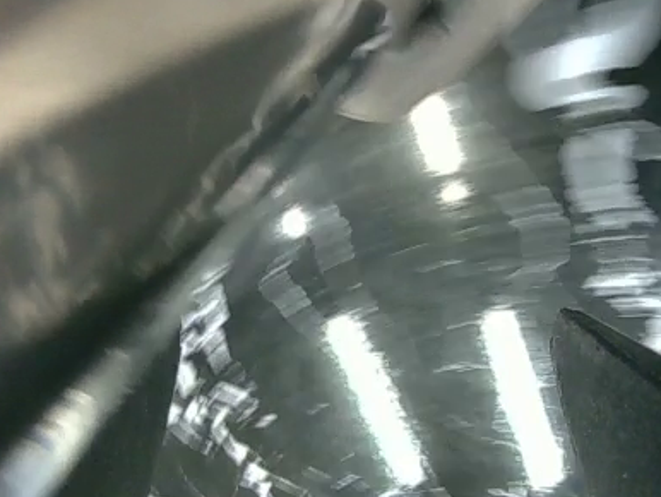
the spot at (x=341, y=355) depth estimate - 22.2 cm.
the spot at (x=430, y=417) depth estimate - 22.5 cm.
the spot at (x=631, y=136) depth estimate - 14.4 cm.
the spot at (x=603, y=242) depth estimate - 16.2 cm.
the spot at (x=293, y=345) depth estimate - 22.7 cm.
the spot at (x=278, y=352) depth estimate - 23.2 cm.
